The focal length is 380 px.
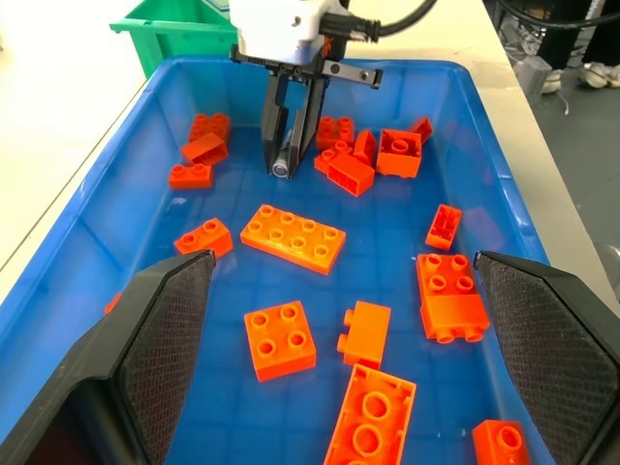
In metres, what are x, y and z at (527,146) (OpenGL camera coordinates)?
(0.181, 0.073, -0.313)

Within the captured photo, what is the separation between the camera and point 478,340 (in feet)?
0.659

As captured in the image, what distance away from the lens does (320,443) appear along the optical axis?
0.175 meters

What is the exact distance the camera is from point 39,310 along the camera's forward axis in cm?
16.6

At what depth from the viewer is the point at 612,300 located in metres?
0.215

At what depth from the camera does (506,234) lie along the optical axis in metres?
0.187

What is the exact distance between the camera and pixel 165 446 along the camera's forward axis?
68 mm

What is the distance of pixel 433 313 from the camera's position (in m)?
0.201

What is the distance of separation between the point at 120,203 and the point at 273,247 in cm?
9.5

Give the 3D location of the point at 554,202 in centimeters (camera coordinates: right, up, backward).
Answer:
(17.6, 2.3, -27.1)

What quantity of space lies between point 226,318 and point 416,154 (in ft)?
0.571

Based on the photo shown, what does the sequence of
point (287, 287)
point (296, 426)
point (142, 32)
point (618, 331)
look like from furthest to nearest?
point (142, 32)
point (287, 287)
point (296, 426)
point (618, 331)

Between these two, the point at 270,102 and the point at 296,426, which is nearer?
the point at 296,426

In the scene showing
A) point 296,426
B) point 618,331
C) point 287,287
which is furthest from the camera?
point 287,287

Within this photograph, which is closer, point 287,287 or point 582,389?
point 582,389

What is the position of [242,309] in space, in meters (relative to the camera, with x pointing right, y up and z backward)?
(-0.039, -0.043, -0.220)

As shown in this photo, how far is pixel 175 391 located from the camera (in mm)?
73

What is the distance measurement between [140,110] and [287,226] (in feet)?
0.402

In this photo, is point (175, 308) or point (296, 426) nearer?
point (175, 308)

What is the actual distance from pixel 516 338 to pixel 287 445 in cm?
13.1

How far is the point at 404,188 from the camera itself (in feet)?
0.918

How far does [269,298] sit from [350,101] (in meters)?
0.178

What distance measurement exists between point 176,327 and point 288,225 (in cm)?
17.1
